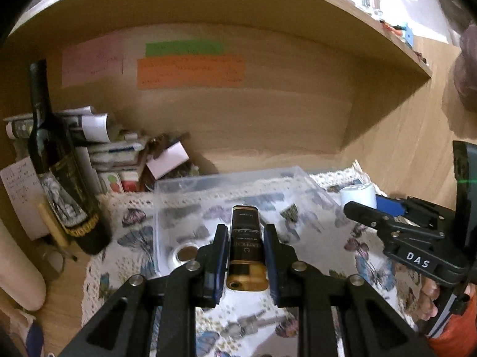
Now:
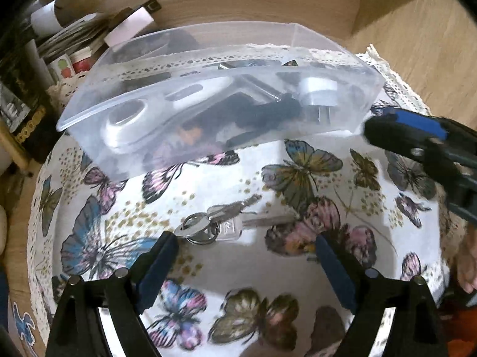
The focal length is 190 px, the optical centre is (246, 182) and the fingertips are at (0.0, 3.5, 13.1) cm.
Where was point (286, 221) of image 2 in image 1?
[285, 320]
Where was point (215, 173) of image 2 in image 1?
[245, 295]
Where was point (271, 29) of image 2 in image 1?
[277, 171]
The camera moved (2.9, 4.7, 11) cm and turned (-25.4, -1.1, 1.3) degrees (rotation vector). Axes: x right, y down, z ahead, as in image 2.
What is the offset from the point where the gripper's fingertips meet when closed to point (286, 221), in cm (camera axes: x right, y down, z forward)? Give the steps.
Match in image 1: (285, 320)
Lens distortion: too large to triangulate
Estimated depth: about 12.8 cm
Right of the camera = (x - centre x) * depth / focal length = (286 - 246) * 12.8 / 190 = 2.7 cm
Down from the camera = (y - centre y) * depth / focal length = (221 - 182) * 12.8 / 190 = 2.6 cm
Offset = (right, down, depth) - fingertips = (2.7, 2.6, 12.8) - (0.0, 3.5, 13.1) = (2.7, -0.9, -0.3) cm
If I closed now, would that point be between the fingertips? maybe
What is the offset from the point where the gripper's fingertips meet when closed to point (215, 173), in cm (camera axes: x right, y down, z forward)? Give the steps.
Match in image 1: (245, 295)
Lens distortion: noticeable, but triangulation still works here
Corrected for the turn = (245, 295) rotated by (25.4, 1.1, -1.3) degrees = (250, 200)
Parallax in x = 250 - 215 = 35 px
Pixels from centre = 250 - 246 = 4 px
Depth = (focal length * move right - pixels from centre * move ahead) / parallax = (190 * 2.9 - 4 * 11) / 35 = (551 - 44) / 35 = 507 / 35 = 14.5 cm
Right of the camera = (x - centre x) * depth / focal length = (215 - 246) * 14.5 / 190 = -2.4 cm
Down from the camera = (y - centre y) * depth / focal length = (173 - 182) * 14.5 / 190 = -0.7 cm
Offset = (right, down, depth) - fingertips = (-2.4, -0.7, 14.5) - (0.0, 3.5, 13.1) = (-2.4, -4.2, 1.4) cm
If I closed now, would that point be between the fingertips? no
